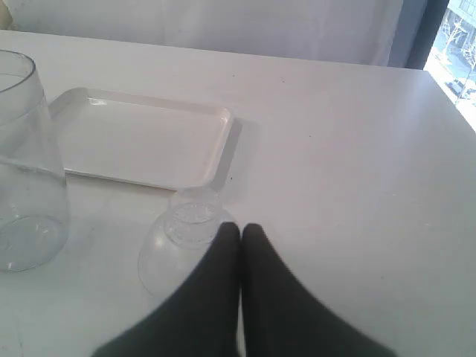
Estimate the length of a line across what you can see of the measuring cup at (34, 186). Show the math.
Physical size ≈ 16.0 cm
Edge pixels: (34, 63), (34, 266)
Size in pixels = 266 − 63 = 203 px
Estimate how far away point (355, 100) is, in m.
0.58
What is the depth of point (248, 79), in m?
0.63
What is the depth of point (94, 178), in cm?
39.7
